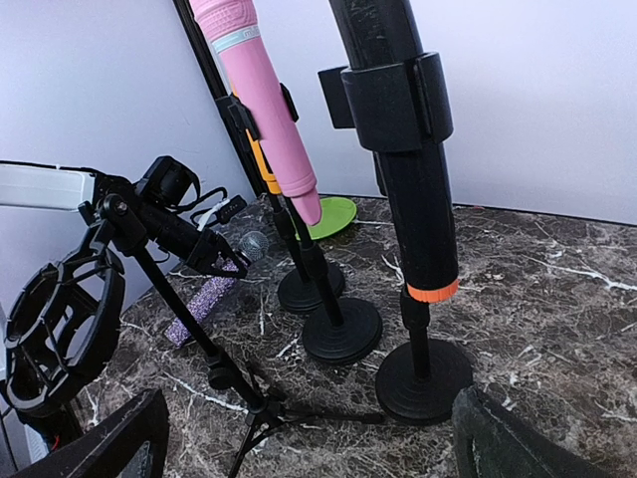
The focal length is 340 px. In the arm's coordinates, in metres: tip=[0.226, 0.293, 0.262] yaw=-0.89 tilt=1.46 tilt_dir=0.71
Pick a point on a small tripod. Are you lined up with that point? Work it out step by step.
Small tripod: at (124, 229)
Going straight down, the gripper lands: below the picture
Error right in the picture ≈ -0.110 m
Error up in the picture ≈ 0.114 m
Picture right, in the arm's axes = (cos(yaw), sin(yaw)) = (cos(-0.89), sin(-0.89)) = (0.629, -0.777)
Picture up, in the arm's axes = (-sin(yaw), cos(yaw)) = (0.777, 0.629)
Move = error right × picture right + error up × picture up = -0.110 × (0.629, -0.777) + 0.114 × (0.777, 0.629) = (0.019, 0.157) m
New position = tip + move = (0.226, 0.293) + (0.019, 0.157) = (0.245, 0.450) m
Distance to move = √(0.019² + 0.157²) = 0.158 m
Lined up (within 0.02 m)? 0.158 ≥ 0.02, so no
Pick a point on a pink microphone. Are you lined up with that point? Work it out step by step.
Pink microphone: at (226, 22)
Going straight down, the gripper lands: below the picture
Error right in the picture ≈ -0.020 m
Error up in the picture ≈ 0.198 m
Picture right, in the arm's axes = (cos(yaw), sin(yaw)) = (cos(-0.89), sin(-0.89)) = (0.629, -0.777)
Picture up, in the arm's axes = (-sin(yaw), cos(yaw)) = (0.777, 0.629)
Move = error right × picture right + error up × picture up = -0.020 × (0.629, -0.777) + 0.198 × (0.777, 0.629) = (0.141, 0.140) m
New position = tip + move = (0.226, 0.293) + (0.141, 0.140) = (0.367, 0.433) m
Distance to move = √(0.141² + 0.140²) = 0.199 m
Lined up (within 0.02 m)? 0.199 ≥ 0.02, so no
